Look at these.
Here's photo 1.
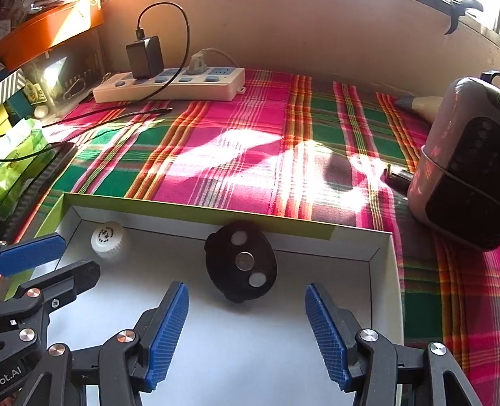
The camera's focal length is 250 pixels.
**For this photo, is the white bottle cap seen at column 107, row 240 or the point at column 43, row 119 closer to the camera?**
white bottle cap seen at column 107, row 240

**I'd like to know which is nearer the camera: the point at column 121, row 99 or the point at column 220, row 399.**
point at column 220, row 399

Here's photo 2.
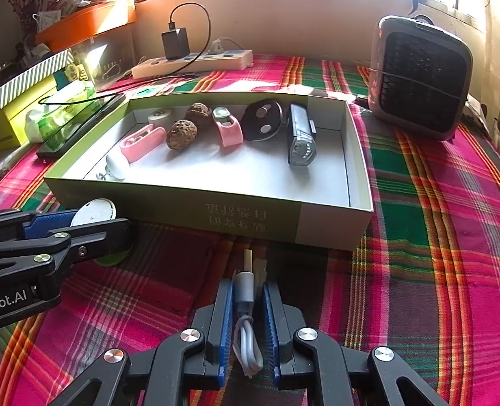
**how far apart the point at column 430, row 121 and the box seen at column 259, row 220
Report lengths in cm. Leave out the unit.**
23.3

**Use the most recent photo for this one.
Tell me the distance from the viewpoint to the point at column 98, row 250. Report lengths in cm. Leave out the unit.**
10.6

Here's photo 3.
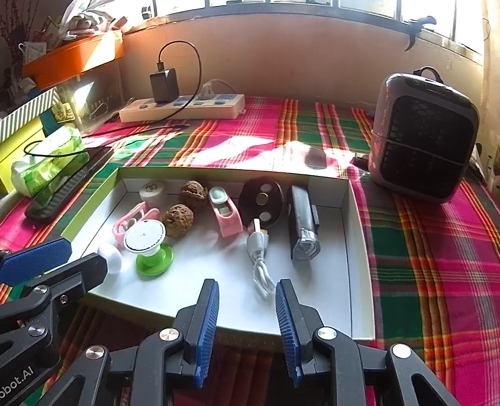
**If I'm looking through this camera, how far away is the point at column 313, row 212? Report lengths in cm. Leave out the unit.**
20.1

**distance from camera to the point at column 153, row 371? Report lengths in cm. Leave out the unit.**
5.6

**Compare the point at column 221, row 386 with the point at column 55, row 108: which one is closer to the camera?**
point at column 221, row 386

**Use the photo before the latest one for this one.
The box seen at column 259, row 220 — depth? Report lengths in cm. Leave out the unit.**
13.6

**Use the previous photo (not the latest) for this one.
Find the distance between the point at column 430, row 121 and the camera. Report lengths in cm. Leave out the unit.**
21.3

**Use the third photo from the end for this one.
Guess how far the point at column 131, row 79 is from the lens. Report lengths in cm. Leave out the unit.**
34.6

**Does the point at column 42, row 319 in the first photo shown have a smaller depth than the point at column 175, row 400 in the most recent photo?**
yes

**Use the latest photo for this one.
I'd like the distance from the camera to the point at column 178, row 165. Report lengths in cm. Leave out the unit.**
30.4

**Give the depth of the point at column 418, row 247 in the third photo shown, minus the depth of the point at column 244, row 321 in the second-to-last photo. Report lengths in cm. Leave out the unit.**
9.6

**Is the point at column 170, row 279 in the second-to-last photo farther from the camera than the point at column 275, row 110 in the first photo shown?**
no

